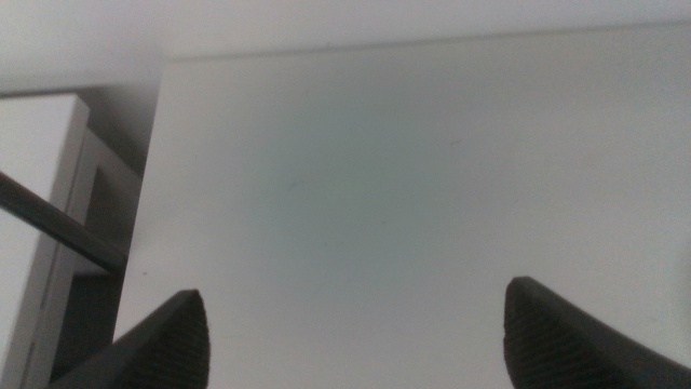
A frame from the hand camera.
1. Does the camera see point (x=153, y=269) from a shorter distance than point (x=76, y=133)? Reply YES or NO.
YES
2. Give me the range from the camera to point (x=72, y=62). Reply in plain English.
The z-distance from the camera to point (x=72, y=62) is 51.8 cm.
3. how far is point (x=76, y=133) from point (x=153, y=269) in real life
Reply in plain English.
The vector from point (x=153, y=269) to point (x=76, y=133) has a length of 19.6 cm.
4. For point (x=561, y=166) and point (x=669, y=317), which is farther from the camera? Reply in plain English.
Of point (x=561, y=166) and point (x=669, y=317), the more distant from the viewpoint is point (x=561, y=166).
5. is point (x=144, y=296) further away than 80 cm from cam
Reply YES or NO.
NO
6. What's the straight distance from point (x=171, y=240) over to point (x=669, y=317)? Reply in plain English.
Point (x=171, y=240) and point (x=669, y=317) are 39.9 cm apart.
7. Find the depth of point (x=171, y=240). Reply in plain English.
From the viewpoint of this photo, point (x=171, y=240) is 43.0 cm away.
